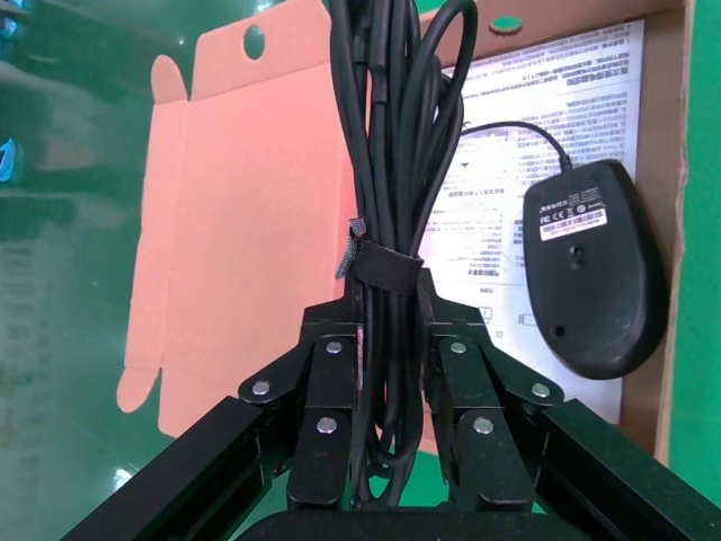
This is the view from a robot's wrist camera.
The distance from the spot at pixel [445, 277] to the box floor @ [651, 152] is 12 centimetres.
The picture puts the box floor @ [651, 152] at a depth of 24 centimetres.
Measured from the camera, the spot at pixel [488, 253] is 28 centimetres away.
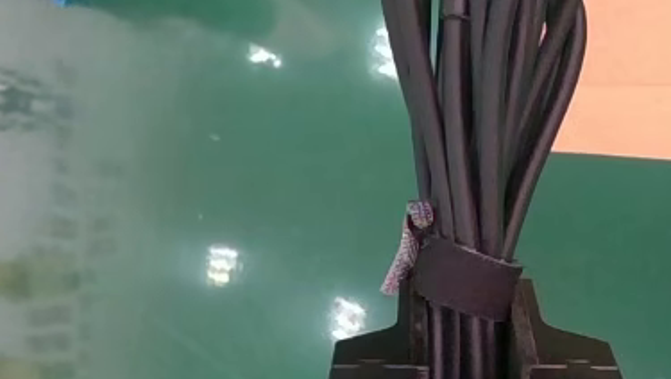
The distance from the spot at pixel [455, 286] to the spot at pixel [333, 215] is 60 centimetres.
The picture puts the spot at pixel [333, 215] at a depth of 74 centimetres.
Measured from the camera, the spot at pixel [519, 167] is 15 centimetres away.
